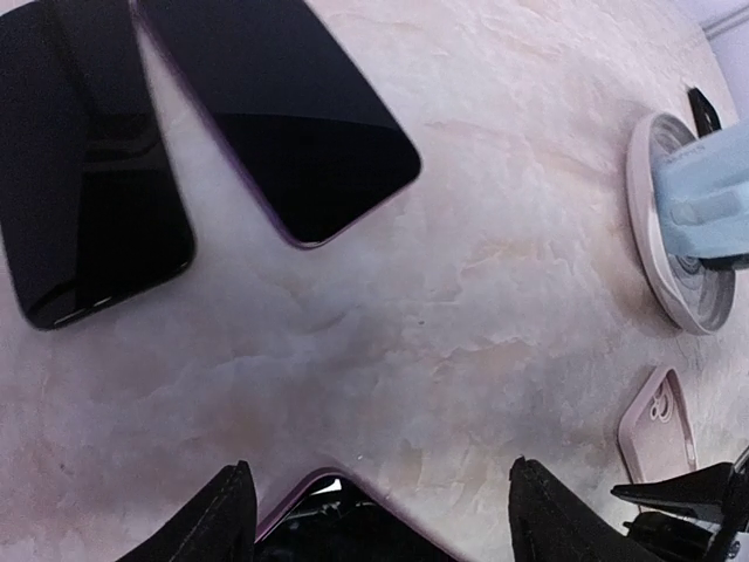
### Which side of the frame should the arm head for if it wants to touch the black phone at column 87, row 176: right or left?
left

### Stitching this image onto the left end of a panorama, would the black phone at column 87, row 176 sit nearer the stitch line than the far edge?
no

